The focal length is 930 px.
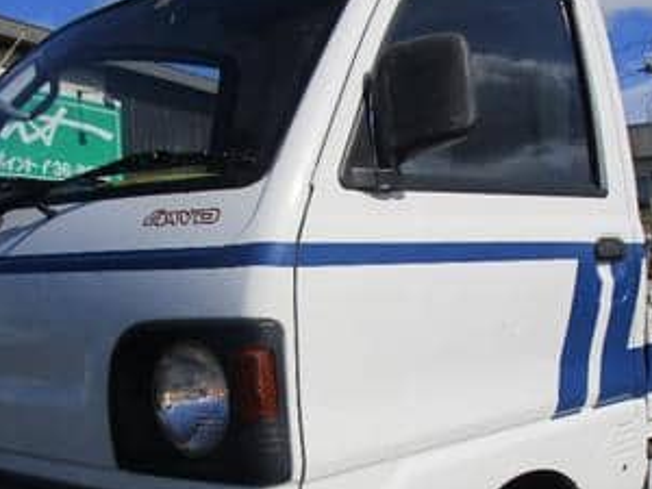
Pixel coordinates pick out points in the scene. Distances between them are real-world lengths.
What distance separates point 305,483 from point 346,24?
1.04 metres

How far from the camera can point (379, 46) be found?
2.22 meters

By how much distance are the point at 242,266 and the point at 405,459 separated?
0.60 meters

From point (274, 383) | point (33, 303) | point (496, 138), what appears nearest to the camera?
point (274, 383)

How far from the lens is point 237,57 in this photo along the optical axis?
249cm

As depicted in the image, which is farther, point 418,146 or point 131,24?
point 131,24

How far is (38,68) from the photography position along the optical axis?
3130 millimetres

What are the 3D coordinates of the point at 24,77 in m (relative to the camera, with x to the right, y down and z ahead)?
(-0.97, -0.53, 3.15)

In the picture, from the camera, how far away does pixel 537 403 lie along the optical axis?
2431mm

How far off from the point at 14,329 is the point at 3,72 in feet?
4.85

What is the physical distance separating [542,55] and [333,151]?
1.01 m

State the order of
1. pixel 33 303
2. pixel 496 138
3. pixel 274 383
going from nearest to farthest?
pixel 274 383 → pixel 33 303 → pixel 496 138

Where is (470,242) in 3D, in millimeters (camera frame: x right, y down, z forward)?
(351, -4, 2266)

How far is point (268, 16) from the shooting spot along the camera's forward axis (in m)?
2.46

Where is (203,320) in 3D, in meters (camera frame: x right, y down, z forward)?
(-0.24, 0.15, 1.84)

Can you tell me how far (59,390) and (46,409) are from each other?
64 mm

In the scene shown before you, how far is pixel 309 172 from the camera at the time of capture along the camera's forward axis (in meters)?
1.98

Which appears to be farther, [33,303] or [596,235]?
[596,235]

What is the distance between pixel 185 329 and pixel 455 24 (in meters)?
1.15

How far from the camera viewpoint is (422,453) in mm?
2094

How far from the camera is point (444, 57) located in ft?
6.85

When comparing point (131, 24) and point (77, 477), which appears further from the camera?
point (131, 24)

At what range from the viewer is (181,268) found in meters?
1.90
